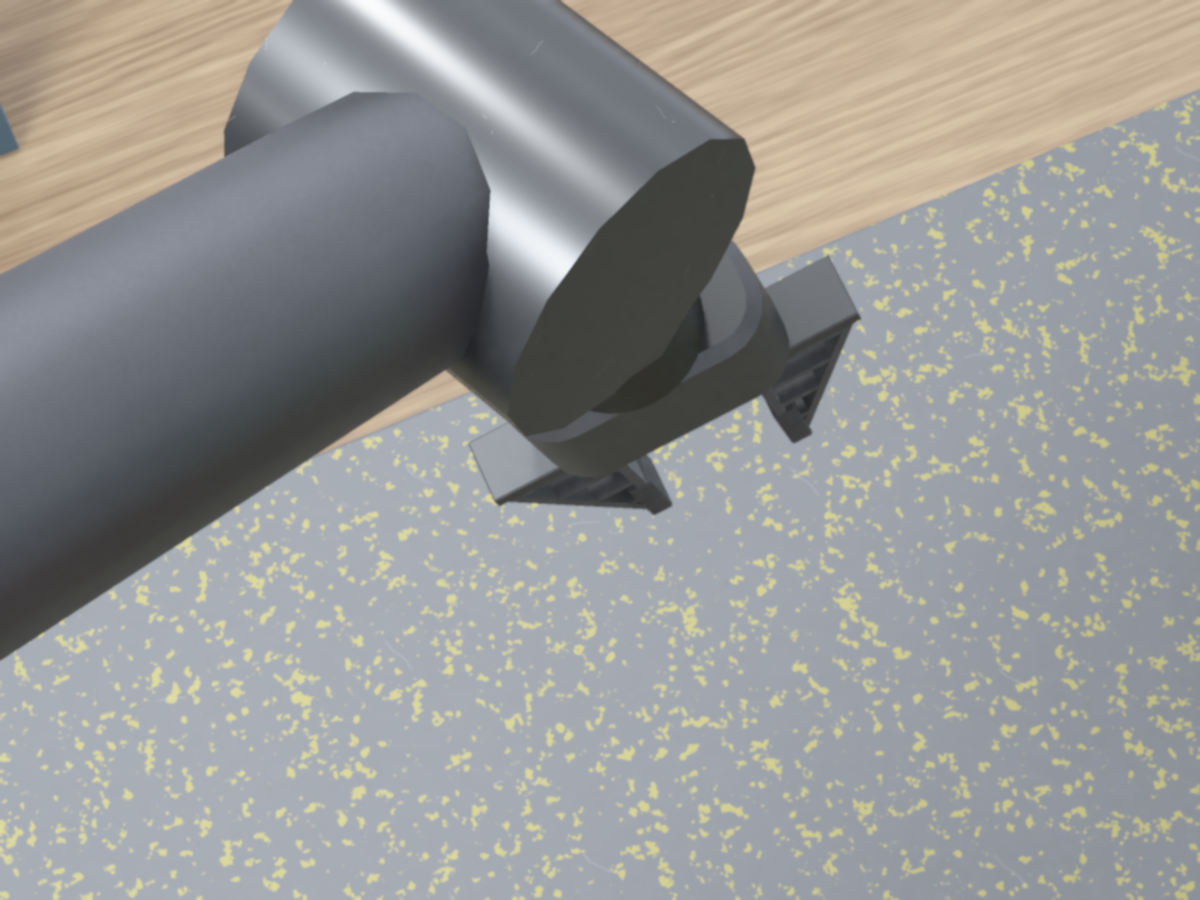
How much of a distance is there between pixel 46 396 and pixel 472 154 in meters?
0.109

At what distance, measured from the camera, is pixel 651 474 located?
0.743 m

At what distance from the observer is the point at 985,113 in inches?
87.54

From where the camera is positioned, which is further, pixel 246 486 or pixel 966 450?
pixel 966 450

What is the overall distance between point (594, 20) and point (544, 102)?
180.3 centimetres

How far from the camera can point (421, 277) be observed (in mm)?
482

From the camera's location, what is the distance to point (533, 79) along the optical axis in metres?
0.502

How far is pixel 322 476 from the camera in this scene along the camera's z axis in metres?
1.075

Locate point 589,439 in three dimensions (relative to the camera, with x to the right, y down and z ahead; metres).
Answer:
(-0.003, -0.003, 0.648)

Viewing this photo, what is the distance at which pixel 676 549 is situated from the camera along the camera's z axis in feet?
3.465

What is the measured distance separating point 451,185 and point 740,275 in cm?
16.1

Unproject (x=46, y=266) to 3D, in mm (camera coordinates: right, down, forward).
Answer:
(-95, -31, 447)

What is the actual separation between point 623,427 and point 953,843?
15.97 inches

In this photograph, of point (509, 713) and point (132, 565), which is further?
point (509, 713)

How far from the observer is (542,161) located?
0.495 metres

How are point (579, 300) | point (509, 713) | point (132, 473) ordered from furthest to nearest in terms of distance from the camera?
point (509, 713), point (579, 300), point (132, 473)

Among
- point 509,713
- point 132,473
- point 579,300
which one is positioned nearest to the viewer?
point 132,473

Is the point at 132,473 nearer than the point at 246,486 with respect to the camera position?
Yes

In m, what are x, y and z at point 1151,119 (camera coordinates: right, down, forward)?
(0.239, -0.143, 1.132)

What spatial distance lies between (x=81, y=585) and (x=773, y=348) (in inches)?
10.37

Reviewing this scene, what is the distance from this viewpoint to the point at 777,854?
1.002 meters

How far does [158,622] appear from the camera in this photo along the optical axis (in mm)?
1051

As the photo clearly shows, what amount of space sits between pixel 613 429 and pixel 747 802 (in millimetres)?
393
